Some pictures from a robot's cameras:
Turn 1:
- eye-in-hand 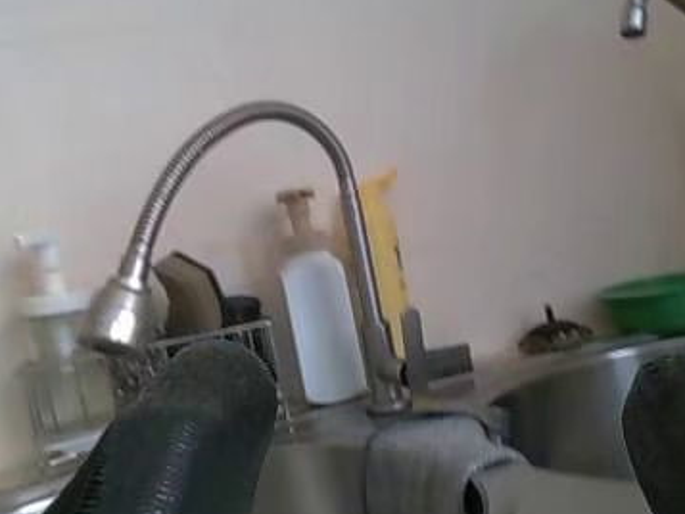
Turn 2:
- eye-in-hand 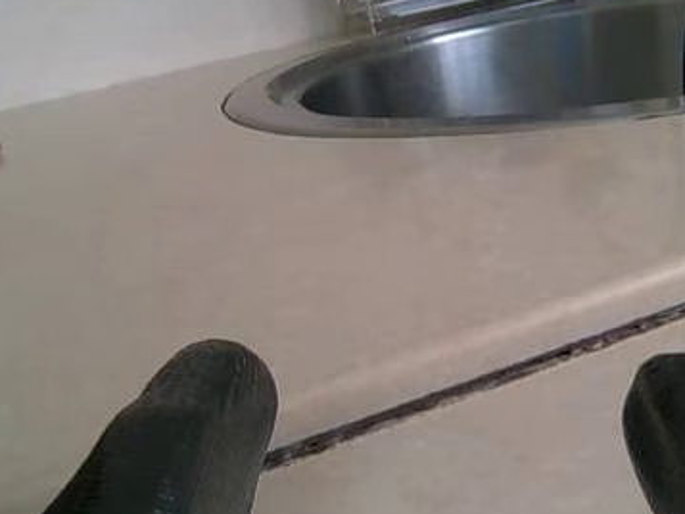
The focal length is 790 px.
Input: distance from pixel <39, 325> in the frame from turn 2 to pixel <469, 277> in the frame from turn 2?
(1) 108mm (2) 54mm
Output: (1)
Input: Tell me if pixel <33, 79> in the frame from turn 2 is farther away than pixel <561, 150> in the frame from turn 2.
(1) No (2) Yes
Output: (2)
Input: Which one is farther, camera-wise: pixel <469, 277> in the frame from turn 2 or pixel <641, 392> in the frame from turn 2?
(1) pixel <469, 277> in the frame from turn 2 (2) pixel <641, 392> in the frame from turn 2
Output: (1)
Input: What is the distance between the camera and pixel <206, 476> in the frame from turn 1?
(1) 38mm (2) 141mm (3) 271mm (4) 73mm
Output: (4)
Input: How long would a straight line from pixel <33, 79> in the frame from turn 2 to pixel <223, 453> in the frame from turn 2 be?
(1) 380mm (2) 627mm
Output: (2)
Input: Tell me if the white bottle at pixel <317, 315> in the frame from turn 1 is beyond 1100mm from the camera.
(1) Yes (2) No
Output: (2)
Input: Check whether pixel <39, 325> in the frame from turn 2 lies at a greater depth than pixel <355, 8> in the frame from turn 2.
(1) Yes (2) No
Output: (2)
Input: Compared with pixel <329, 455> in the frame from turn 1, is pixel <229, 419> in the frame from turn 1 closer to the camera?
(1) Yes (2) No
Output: (1)
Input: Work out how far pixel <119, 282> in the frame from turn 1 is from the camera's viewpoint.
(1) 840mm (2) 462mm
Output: (2)
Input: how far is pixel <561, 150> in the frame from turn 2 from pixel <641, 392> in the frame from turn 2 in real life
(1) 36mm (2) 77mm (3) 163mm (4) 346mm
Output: (3)
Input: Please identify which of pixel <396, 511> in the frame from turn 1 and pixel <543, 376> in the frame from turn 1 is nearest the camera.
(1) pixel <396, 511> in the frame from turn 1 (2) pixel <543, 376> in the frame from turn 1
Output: (1)
